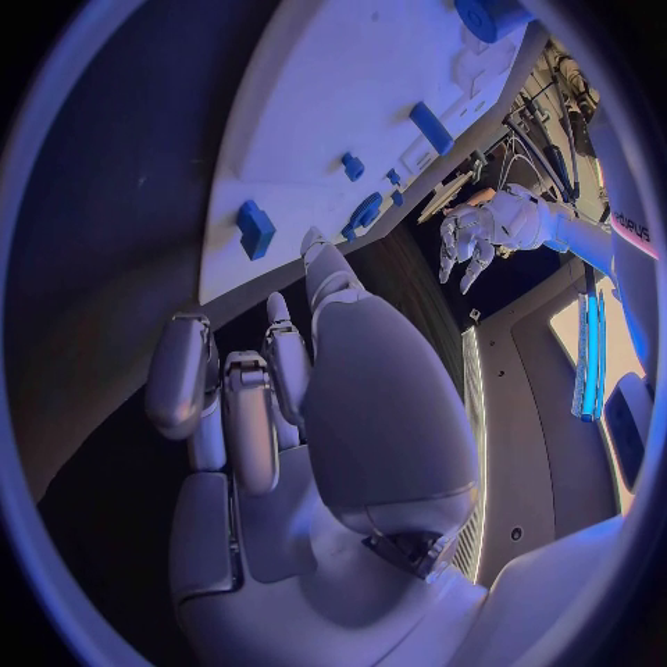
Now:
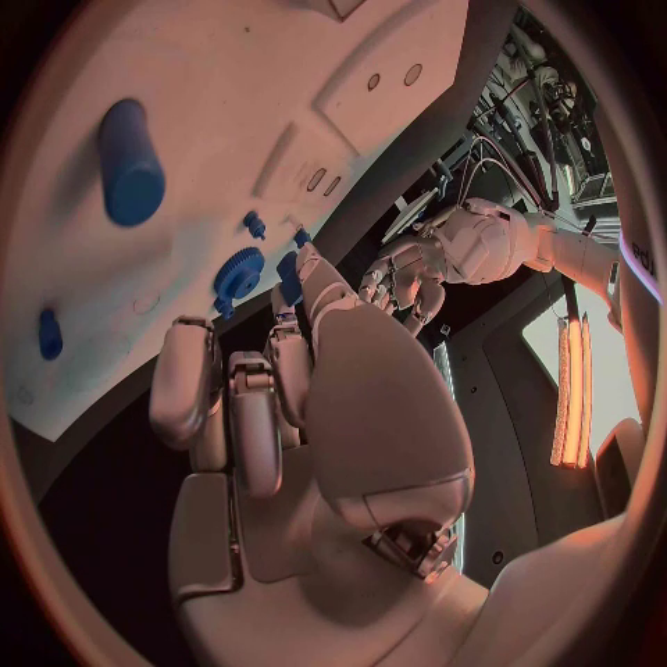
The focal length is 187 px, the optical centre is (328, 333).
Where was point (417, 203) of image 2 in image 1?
[452, 186]
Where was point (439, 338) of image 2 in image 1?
[468, 322]
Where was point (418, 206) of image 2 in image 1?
[453, 188]
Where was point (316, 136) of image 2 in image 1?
[426, 140]
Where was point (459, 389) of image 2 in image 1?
[486, 373]
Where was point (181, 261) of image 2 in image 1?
[355, 188]
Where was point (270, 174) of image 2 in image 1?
[406, 155]
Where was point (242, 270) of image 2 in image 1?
[370, 208]
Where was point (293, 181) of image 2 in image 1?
[410, 161]
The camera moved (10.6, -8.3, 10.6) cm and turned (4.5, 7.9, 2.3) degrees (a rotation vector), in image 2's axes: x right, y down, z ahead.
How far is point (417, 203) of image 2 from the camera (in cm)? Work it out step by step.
Match in image 1: (452, 186)
Lens distortion: too large to triangulate
Depth by eye: about 124.4 cm
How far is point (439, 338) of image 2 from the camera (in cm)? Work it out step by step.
Match in image 1: (468, 322)
Lens distortion: too large to triangulate
Depth by eye: about 287.9 cm
